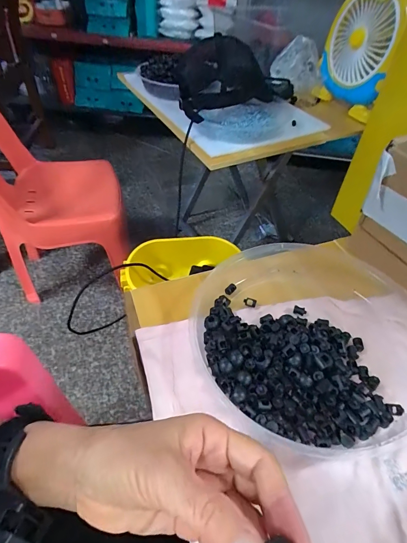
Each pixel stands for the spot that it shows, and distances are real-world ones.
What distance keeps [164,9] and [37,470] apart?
1662mm

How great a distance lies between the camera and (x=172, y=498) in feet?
0.514

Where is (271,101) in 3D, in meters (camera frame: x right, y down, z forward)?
(0.160, -0.403, 0.754)

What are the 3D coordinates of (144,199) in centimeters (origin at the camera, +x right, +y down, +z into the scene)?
(-26.3, -32.1, 141.8)

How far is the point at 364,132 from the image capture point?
723 mm

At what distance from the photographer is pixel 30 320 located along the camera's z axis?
95.1 centimetres

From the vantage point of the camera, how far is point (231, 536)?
14.7 centimetres

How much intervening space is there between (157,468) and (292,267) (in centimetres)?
29.5

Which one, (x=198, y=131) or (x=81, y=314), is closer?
(x=198, y=131)

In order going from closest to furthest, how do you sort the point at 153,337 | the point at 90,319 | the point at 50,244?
the point at 153,337 → the point at 50,244 → the point at 90,319

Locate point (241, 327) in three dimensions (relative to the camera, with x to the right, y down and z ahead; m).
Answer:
(0.040, 0.059, 0.338)

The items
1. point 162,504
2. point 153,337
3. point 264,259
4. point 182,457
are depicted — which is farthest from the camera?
point 264,259

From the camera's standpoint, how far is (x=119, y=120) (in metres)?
1.784

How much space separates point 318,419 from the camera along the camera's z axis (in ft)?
0.912

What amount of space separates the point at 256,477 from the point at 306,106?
2.890 feet

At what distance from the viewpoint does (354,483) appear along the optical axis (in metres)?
0.254

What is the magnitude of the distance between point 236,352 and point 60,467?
17.7 centimetres

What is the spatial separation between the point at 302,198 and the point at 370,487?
1.466 metres

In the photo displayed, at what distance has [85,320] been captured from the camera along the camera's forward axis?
95.8 cm

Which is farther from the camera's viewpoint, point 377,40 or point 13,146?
point 13,146

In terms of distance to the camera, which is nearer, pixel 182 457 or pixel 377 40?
pixel 182 457

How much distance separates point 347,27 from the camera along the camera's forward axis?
76.1cm

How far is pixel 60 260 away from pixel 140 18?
116.8cm
